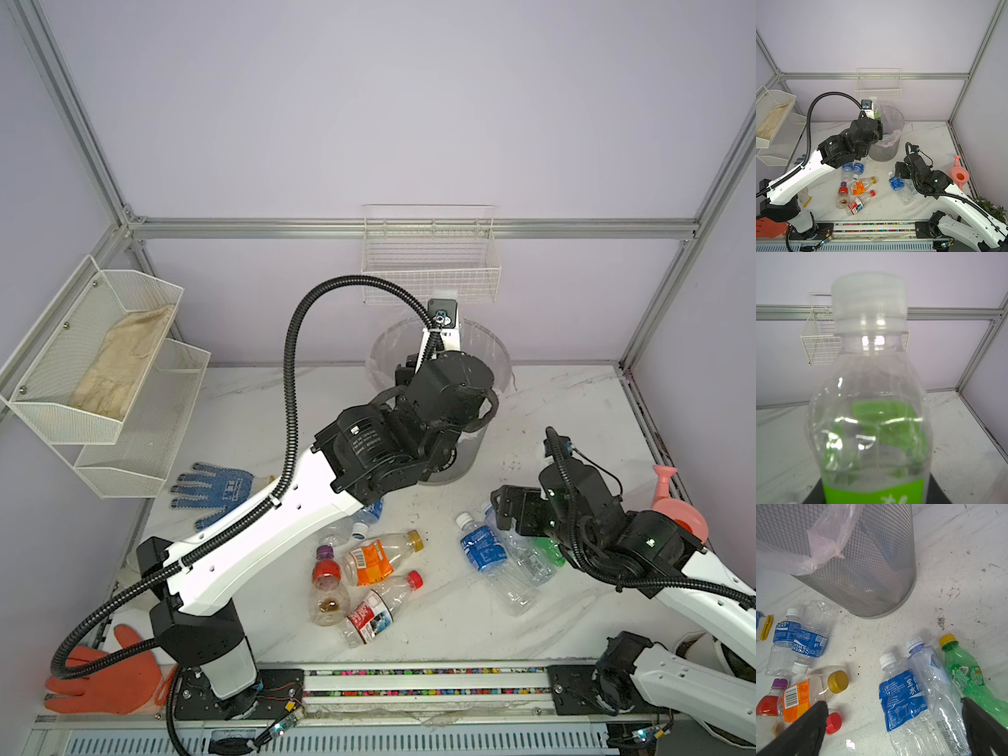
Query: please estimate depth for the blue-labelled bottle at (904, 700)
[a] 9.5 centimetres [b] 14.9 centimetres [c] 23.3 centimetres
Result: c
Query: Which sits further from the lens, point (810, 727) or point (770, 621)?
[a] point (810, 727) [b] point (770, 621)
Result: b
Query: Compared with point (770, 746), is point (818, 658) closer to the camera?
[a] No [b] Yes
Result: a
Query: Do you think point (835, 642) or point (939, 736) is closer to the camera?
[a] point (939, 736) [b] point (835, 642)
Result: a
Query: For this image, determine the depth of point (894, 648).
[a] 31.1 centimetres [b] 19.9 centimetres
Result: a
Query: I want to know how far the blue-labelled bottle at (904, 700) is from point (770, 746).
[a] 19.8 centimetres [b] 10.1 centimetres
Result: a
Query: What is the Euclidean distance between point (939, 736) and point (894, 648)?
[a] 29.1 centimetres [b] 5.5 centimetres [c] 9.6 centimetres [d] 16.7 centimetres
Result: d
